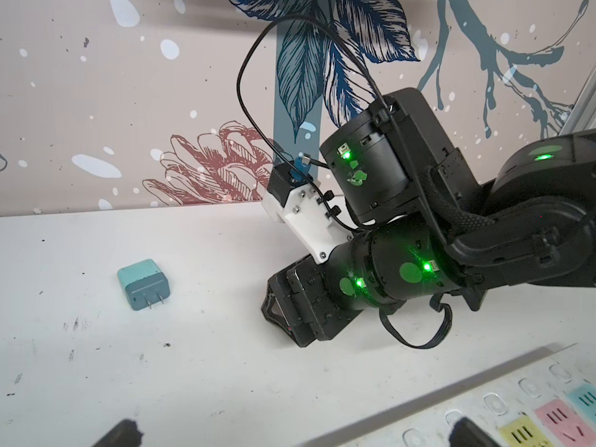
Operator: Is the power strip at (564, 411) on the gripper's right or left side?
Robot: right
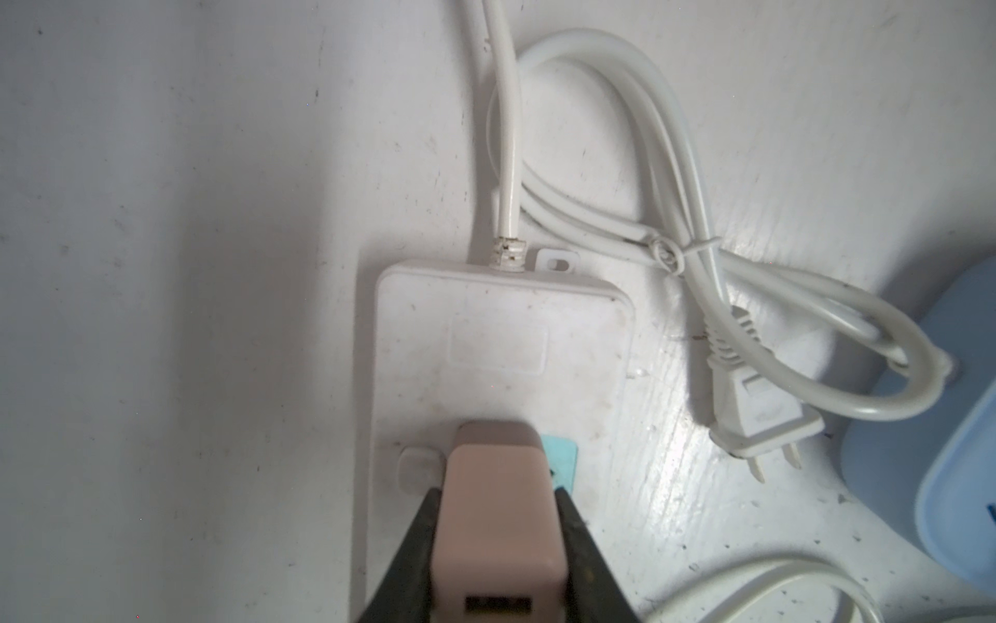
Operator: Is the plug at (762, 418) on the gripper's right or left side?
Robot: right
